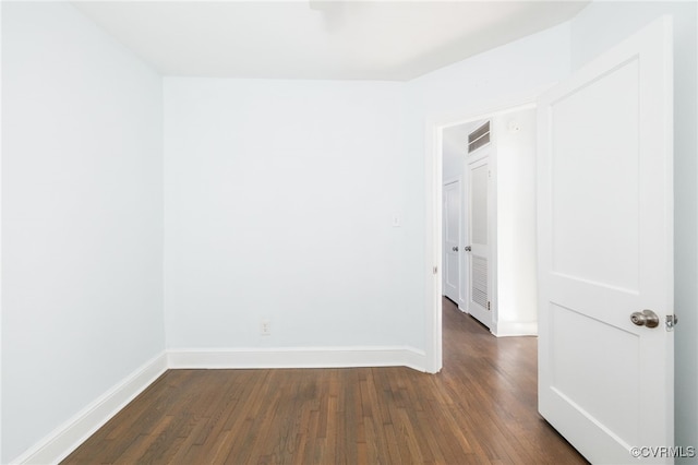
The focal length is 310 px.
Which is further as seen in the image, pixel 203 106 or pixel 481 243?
pixel 481 243

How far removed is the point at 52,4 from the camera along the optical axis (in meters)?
1.66

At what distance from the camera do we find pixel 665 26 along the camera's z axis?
1.21 metres

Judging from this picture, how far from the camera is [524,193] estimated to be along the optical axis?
3.52 metres

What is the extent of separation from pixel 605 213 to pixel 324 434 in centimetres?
190

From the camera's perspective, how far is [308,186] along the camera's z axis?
2717 mm

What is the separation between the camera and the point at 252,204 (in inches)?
106

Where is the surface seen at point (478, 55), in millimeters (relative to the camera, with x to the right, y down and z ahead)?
(963, -1321, 2303)

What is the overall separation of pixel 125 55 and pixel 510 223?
12.8ft

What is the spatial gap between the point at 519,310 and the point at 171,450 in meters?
3.47

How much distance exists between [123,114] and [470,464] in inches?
121

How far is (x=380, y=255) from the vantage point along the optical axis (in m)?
2.74

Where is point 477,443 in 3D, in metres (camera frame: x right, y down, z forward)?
(0.72, 1.18, 1.73)

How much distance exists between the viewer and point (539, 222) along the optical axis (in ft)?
6.30

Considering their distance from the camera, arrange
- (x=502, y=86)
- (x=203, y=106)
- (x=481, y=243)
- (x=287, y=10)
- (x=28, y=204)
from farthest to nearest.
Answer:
(x=481, y=243) > (x=203, y=106) > (x=502, y=86) > (x=287, y=10) > (x=28, y=204)

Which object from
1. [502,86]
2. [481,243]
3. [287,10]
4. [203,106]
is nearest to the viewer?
[287,10]

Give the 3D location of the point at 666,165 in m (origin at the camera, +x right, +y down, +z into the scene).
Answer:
(1.26, -0.27, 1.22)

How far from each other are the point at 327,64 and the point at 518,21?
4.38 feet

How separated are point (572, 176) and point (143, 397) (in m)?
3.14

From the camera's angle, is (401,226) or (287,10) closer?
(287,10)

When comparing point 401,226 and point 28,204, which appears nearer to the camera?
point 28,204

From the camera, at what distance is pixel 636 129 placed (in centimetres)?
133

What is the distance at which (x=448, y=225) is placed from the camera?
17.6ft
